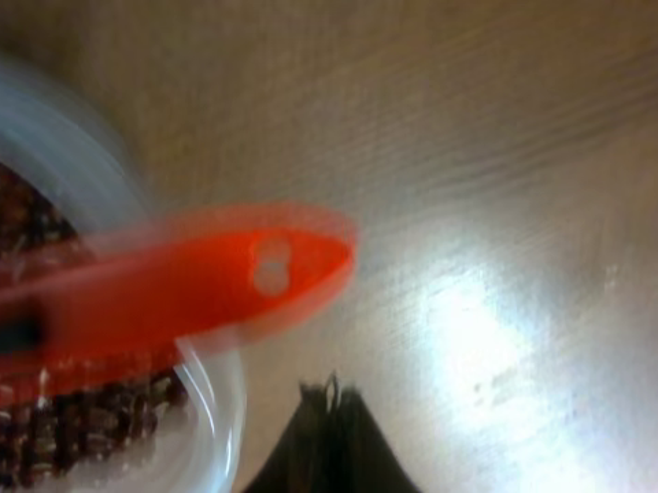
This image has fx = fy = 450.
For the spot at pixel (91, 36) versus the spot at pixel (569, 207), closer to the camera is the spot at pixel (91, 36).
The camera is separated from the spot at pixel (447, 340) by 19.6 cm.
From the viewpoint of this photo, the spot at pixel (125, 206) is 14.7 cm away.
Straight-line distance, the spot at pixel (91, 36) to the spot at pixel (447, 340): 17.3 cm.
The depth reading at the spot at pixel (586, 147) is 18.3 cm.
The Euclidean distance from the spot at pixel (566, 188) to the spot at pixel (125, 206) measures 17.3 cm.
